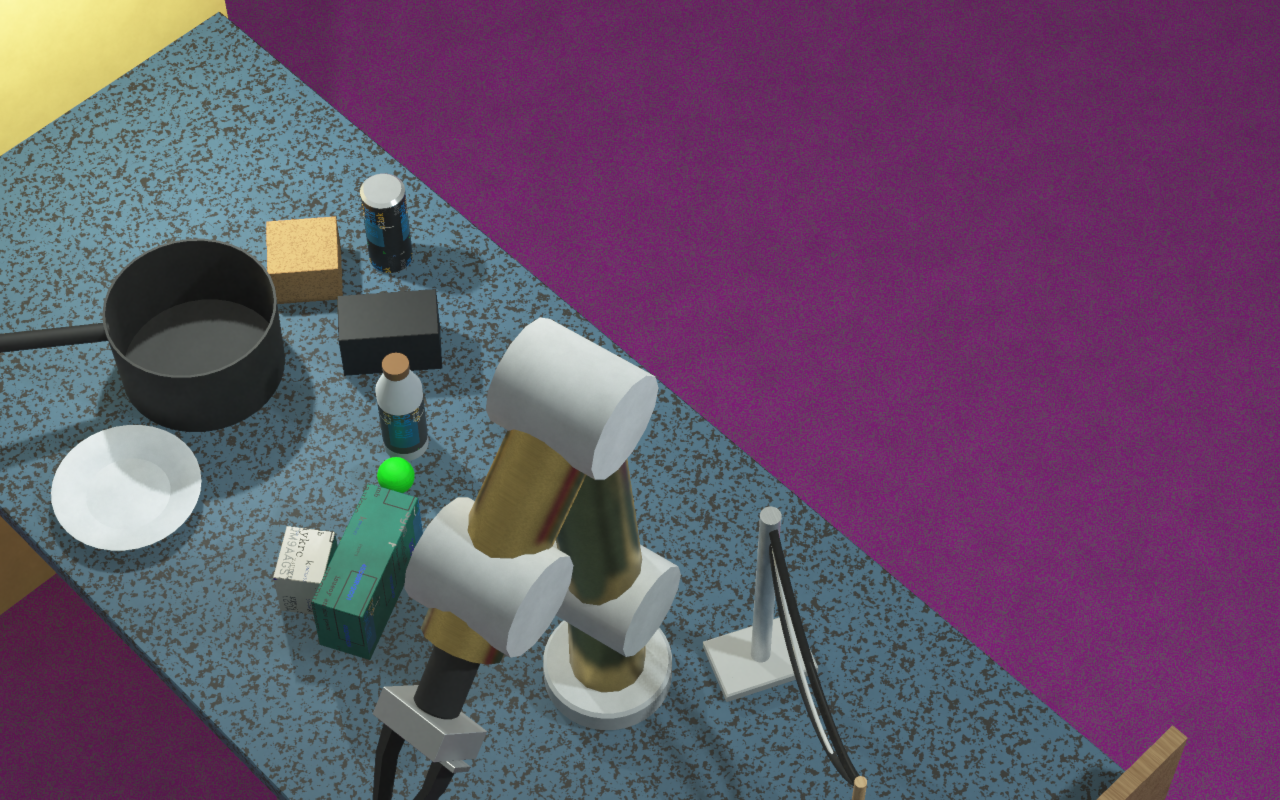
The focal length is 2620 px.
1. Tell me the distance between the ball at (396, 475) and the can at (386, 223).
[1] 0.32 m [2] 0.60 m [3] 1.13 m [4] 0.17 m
1
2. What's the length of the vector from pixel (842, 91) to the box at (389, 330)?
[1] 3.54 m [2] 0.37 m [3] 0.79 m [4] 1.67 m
4
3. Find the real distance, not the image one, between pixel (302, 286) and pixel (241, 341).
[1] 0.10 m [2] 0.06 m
1
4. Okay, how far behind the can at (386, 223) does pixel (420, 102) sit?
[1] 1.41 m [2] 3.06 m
1
